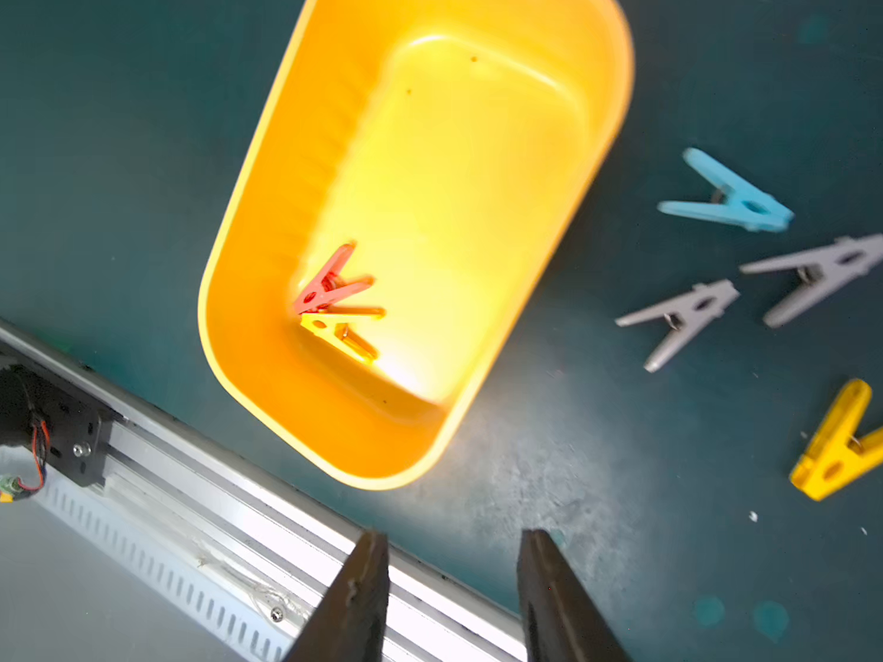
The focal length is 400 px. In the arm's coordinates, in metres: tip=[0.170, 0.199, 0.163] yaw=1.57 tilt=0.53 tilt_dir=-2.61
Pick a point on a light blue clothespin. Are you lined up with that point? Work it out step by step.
Light blue clothespin: at (730, 202)
Spot straight below the gripper: (516, 424)
Error right in the picture ≈ 0.110 m
Error up in the picture ≈ 0.118 m
Picture right, in the arm's axes = (cos(yaw), sin(yaw)) = (cos(1.57), sin(1.57)) = (0.001, 1.000)
Picture up, in the arm's axes = (-sin(yaw), cos(yaw)) = (-1.000, 0.001)
Move = error right * picture right + error up * picture up = 0.110 * (0.001, 1.000) + 0.118 * (-1.000, 0.001) = (-0.118, 0.110) m
Goal = tip + move = (0.170, 0.199) + (-0.118, 0.110) = (0.052, 0.309) m
Distance to move = sqrt((-0.118)^2 + 0.110^2) = 0.161 m
Lined up (within 0.02 m)? 0.161 >= 0.02, so no
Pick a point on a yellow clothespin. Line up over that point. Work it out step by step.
Yellow clothespin: at (342, 336)
Spot straight below the gripper: (516, 424)
Error right in the picture ≈ -0.117 m
Error up in the picture ≈ 0.050 m
Picture right, in the arm's axes = (cos(yaw), sin(yaw)) = (cos(1.57), sin(1.57)) = (0.001, 1.000)
Picture up, in the arm's axes = (-sin(yaw), cos(yaw)) = (-1.000, 0.001)
Move = error right * picture right + error up * picture up = -0.117 * (0.001, 1.000) + 0.050 * (-1.000, 0.001) = (-0.050, -0.117) m
Goal = tip + move = (0.170, 0.199) + (-0.050, -0.117) = (0.120, 0.082) m
Distance to move = sqrt((-0.050)^2 + (-0.117)^2) = 0.127 m
Lined up to begin with (within 0.02 m)? 0.127 >= 0.02, so no
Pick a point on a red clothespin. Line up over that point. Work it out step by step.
Red clothespin: at (329, 287)
Spot straight below the gripper: (516, 424)
Error right in the picture ≈ -0.127 m
Error up in the picture ≈ 0.081 m
Picture right, in the arm's axes = (cos(yaw), sin(yaw)) = (cos(1.57), sin(1.57)) = (0.001, 1.000)
Picture up, in the arm's axes = (-sin(yaw), cos(yaw)) = (-1.000, 0.001)
Move = error right * picture right + error up * picture up = -0.127 * (0.001, 1.000) + 0.081 * (-1.000, 0.001) = (-0.081, -0.127) m
Goal = tip + move = (0.170, 0.199) + (-0.081, -0.127) = (0.089, 0.072) m
Distance to move = sqrt((-0.081)^2 + (-0.127)^2) = 0.151 m
Lined up to begin with (within 0.02 m)? 0.151 >= 0.02, so no
